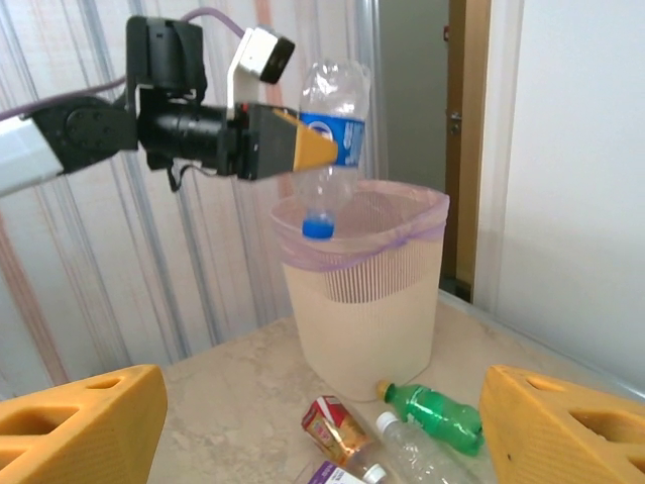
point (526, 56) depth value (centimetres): 69.2
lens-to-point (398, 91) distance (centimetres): 250.4
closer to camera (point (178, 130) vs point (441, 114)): point (178, 130)
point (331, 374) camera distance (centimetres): 65.6
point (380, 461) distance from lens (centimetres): 53.0
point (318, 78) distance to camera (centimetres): 35.3
